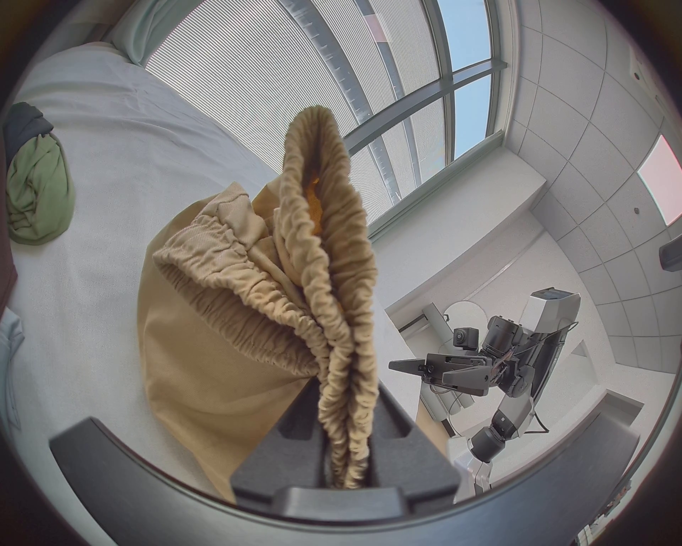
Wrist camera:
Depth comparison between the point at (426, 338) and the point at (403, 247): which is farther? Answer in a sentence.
In this photo, of the point at (426, 338) and the point at (403, 247), the more distant one is the point at (426, 338).
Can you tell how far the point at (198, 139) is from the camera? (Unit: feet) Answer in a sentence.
The point at (198, 139) lies at roughly 1.3 ft from the camera.
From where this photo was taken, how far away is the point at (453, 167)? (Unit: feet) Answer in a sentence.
From the lens, the point at (453, 167) is about 5.6 ft away.
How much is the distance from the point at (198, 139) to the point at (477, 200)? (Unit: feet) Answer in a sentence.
The point at (198, 139) and the point at (477, 200) are 8.0 ft apart.
